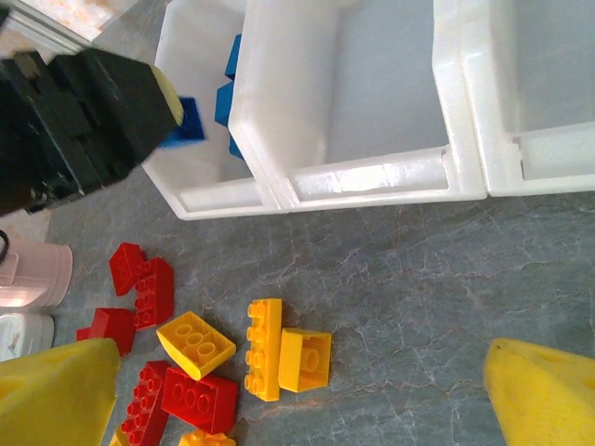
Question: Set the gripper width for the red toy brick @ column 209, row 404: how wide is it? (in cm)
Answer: 3.3

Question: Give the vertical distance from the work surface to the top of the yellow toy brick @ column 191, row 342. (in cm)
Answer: 3.6

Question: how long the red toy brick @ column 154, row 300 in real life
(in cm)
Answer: 6.3

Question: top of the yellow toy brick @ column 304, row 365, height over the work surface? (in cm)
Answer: 3.1

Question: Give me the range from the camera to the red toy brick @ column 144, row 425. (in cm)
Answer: 29.8

